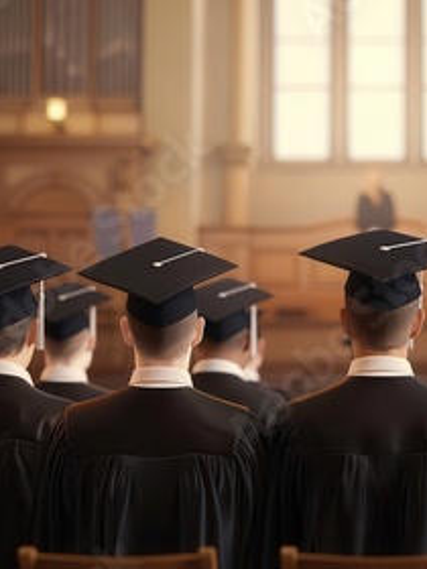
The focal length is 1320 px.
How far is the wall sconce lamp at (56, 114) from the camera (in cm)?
1428.9
